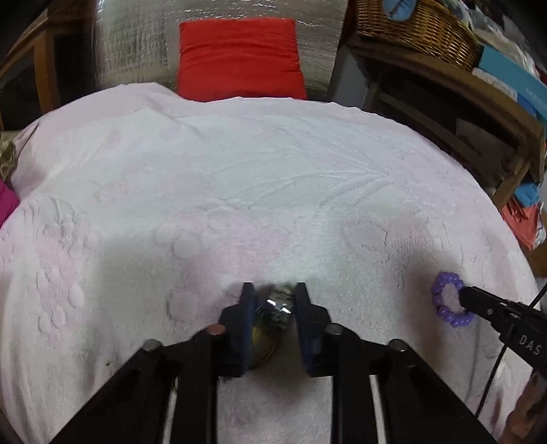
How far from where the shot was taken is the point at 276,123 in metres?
0.301

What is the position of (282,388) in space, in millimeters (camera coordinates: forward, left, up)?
(86, -5, -85)

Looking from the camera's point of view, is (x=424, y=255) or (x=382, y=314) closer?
(x=382, y=314)

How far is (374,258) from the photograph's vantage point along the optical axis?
142 mm

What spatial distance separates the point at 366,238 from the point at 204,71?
602 millimetres

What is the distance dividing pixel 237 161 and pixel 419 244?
0.191m

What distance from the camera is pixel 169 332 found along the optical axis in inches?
3.94

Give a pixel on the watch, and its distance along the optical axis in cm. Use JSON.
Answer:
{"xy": [276, 305], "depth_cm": 10.6}

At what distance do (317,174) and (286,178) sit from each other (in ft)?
0.110

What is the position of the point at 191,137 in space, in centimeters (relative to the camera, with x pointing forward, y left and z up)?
(24.9, 10.4, 11.0)

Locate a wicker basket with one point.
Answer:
[418, 25]

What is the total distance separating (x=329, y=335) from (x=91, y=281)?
0.156 m

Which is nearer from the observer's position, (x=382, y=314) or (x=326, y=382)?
(x=326, y=382)

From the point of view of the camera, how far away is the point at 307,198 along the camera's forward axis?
0.176 meters

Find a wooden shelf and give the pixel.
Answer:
[447, 84]

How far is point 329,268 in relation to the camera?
13.3 centimetres

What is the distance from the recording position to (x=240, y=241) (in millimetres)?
138

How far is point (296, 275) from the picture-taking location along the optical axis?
0.422 ft

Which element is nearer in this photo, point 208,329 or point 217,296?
point 208,329

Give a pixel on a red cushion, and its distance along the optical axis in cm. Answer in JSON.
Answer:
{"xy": [238, 58], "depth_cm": 49.1}

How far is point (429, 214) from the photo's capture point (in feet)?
0.620

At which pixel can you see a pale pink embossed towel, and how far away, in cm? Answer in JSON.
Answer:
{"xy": [272, 190], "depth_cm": 18.0}
